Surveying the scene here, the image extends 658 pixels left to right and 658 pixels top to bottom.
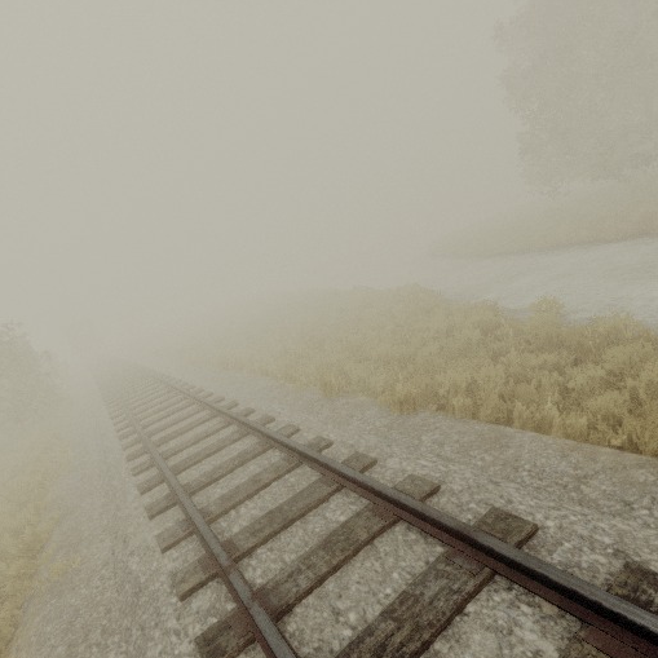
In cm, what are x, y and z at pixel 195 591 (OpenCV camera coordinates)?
(-126, 248, 380)

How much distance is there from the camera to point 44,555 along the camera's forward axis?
5.98 metres

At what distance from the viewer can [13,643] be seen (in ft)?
14.9

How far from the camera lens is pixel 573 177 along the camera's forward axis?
24033 millimetres

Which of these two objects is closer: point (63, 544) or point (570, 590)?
point (570, 590)

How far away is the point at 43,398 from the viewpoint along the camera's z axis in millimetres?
17453

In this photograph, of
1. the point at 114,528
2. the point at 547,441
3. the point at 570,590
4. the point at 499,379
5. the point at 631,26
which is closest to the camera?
the point at 570,590

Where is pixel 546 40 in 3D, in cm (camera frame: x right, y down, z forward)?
(1032, -1375, 2062)

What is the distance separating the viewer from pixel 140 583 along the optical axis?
4247 mm

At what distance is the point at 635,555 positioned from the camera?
2825mm

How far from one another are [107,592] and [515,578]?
4.27 metres

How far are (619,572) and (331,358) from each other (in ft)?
27.3

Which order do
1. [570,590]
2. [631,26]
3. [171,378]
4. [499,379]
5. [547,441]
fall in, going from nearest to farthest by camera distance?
[570,590] → [547,441] → [499,379] → [171,378] → [631,26]

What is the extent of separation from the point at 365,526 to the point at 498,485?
132cm

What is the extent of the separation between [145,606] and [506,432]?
433cm

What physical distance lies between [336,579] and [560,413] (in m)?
3.73

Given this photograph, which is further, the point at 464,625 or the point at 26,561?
the point at 26,561

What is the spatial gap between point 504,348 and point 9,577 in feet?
29.9

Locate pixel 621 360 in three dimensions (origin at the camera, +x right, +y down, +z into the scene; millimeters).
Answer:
(3798, 415, 5608)

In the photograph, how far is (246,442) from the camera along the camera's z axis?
6919 millimetres

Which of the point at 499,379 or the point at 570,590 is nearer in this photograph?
the point at 570,590

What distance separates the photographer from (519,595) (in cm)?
280

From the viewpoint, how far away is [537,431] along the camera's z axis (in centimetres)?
541
